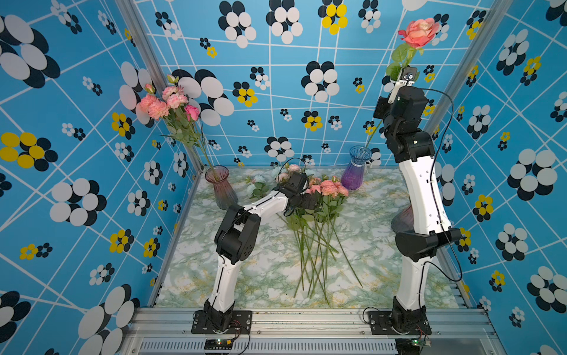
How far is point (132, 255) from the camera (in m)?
0.751
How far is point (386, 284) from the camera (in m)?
0.833
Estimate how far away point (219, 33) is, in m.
0.777
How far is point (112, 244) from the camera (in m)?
0.673
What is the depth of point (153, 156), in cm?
86.8
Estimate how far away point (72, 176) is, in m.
0.546
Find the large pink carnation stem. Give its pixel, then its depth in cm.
(154, 107), 74.5 cm
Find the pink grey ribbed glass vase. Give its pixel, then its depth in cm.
(226, 199), 99.2 cm
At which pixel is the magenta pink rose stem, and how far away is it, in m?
(192, 112), 0.798 m
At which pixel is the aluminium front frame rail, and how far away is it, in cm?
(163, 331), 74.6 cm
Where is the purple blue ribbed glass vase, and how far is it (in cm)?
(353, 175), 119.1 cm
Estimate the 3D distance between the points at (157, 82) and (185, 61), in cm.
14.3
